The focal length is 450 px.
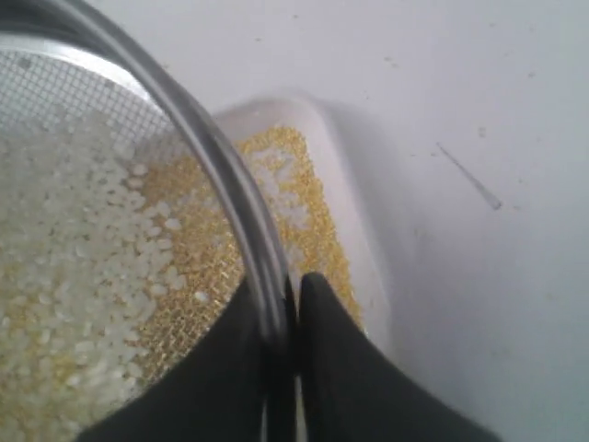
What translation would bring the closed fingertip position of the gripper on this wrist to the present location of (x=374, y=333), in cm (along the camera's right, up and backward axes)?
(3.2, -2.2, -6.9)

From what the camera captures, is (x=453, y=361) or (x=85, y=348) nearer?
(x=85, y=348)

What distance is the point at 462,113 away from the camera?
202mm

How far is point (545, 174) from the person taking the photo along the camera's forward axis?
0.187 m

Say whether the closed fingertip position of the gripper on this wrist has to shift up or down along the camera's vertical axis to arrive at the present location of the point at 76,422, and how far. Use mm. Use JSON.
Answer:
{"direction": "down", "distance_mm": 41}

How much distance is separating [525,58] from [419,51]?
4.5 centimetres

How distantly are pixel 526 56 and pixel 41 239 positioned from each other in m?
0.209

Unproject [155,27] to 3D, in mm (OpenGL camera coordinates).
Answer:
(-79, 99, -261)

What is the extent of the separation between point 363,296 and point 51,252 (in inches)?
4.78

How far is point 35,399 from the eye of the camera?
156 millimetres

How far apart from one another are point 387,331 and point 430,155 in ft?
0.257

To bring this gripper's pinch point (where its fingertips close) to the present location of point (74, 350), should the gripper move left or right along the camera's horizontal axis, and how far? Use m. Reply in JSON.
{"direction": "left", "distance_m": 0.076}

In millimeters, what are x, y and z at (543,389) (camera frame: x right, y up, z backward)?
(93, -70, -170)

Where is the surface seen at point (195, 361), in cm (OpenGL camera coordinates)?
(-1.7, -2.9, -8.1)

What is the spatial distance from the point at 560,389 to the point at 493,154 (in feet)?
0.308

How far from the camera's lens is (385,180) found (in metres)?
0.203

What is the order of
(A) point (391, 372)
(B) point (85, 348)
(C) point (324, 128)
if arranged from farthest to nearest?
1. (C) point (324, 128)
2. (B) point (85, 348)
3. (A) point (391, 372)

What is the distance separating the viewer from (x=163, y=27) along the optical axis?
259 millimetres

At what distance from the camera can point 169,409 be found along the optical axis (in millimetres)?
65

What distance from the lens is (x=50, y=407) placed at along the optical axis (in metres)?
0.156

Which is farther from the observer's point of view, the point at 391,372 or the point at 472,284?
the point at 472,284

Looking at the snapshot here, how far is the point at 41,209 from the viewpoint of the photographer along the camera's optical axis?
160 mm

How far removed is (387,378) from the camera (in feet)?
0.249

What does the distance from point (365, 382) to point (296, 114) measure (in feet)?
0.537

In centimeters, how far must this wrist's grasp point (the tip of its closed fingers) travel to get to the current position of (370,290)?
8.0

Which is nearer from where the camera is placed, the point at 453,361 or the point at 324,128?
the point at 453,361

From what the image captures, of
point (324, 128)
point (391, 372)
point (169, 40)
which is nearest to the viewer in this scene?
point (391, 372)
